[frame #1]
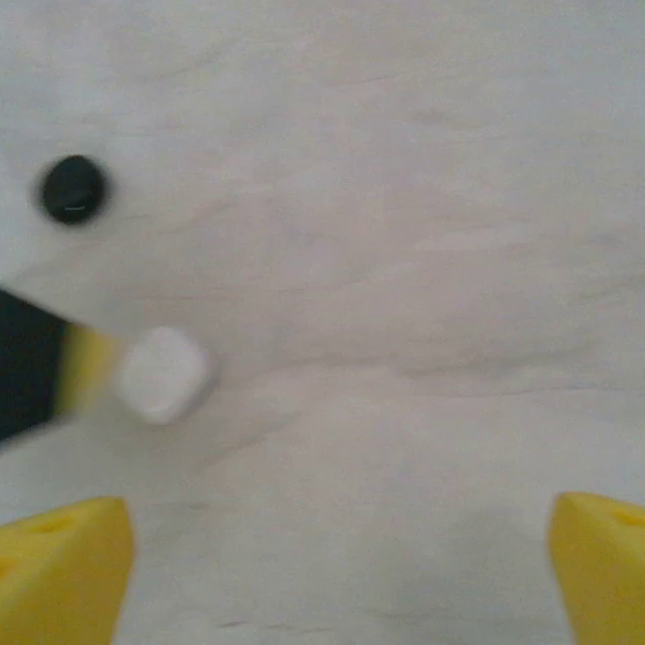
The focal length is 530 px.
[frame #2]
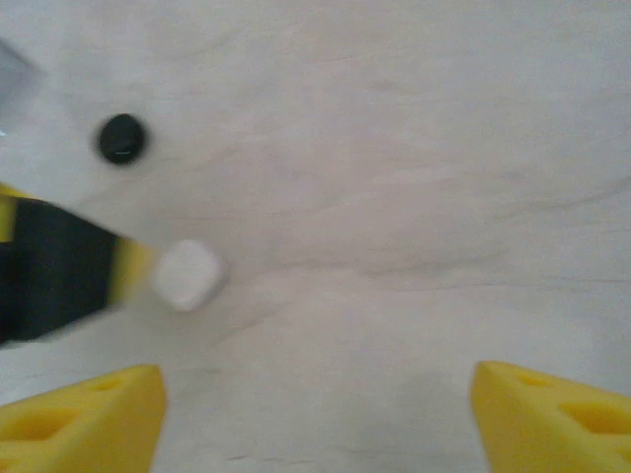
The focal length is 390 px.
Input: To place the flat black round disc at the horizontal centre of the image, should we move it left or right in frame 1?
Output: Right.
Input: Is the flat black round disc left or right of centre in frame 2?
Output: Left.
